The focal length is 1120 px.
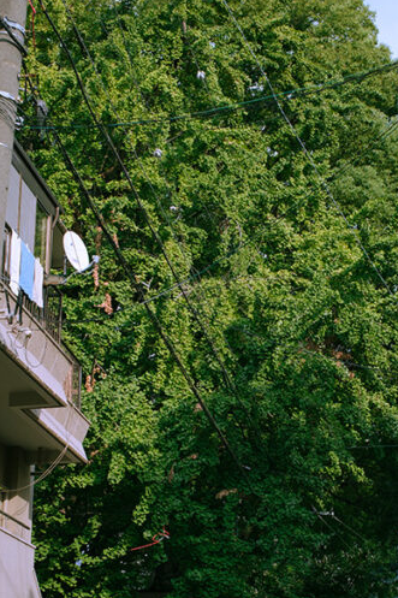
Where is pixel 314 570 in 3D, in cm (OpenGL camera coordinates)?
(275, -650, -2622)

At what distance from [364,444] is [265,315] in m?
3.69

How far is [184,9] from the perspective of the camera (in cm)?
2643

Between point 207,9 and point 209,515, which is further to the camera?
point 207,9

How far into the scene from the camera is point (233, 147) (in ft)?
81.4

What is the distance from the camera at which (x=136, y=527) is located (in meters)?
20.6

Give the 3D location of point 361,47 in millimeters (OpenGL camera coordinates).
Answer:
(4548, 6980, -31794)

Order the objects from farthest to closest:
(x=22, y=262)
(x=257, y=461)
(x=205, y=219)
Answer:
(x=205, y=219), (x=257, y=461), (x=22, y=262)

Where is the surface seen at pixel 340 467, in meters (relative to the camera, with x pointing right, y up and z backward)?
(2.91, -3.45, -22.63)

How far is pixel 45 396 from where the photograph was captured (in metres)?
15.3

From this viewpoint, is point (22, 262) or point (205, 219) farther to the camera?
point (205, 219)

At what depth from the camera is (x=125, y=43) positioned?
23857mm

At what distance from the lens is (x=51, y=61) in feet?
81.1

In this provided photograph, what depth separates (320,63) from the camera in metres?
30.3

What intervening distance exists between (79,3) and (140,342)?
10.0 m

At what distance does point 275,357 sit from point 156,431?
2.81m

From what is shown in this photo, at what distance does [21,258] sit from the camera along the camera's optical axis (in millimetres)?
14720

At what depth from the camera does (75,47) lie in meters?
25.1

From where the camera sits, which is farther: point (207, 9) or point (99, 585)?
point (207, 9)

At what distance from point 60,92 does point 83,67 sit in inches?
32.6

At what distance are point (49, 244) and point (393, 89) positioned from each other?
1811 centimetres

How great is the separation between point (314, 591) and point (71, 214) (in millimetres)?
11367

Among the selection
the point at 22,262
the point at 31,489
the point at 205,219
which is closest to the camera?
the point at 22,262
